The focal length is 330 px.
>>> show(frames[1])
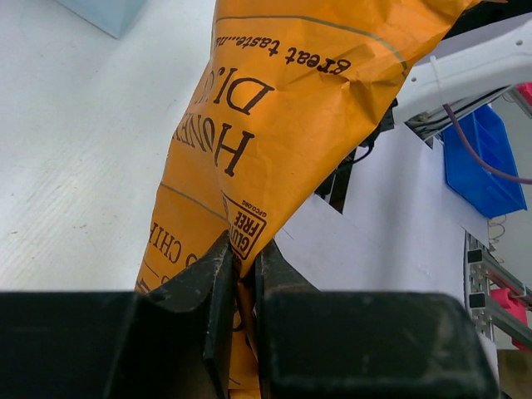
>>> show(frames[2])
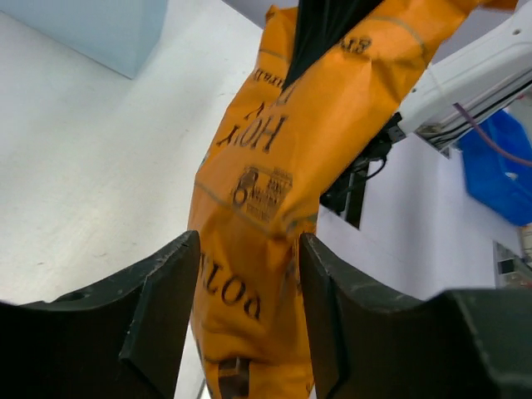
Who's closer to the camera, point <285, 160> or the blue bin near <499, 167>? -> point <285, 160>
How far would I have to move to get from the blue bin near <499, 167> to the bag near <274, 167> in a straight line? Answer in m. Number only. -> 0.80
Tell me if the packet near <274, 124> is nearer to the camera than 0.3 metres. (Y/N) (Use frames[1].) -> Y
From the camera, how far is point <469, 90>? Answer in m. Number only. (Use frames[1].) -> 0.43
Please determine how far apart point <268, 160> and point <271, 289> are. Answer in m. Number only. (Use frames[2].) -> 0.05
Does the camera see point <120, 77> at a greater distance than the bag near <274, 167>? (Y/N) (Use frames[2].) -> Y
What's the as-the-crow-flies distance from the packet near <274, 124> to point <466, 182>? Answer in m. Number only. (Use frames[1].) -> 0.81
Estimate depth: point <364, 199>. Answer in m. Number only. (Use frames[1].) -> 0.60
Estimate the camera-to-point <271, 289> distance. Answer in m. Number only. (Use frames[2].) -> 0.13
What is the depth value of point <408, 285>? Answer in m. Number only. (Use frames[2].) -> 0.55
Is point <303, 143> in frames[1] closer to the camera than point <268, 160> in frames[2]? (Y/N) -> Y
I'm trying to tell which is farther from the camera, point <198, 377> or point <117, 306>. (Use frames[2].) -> point <198, 377>
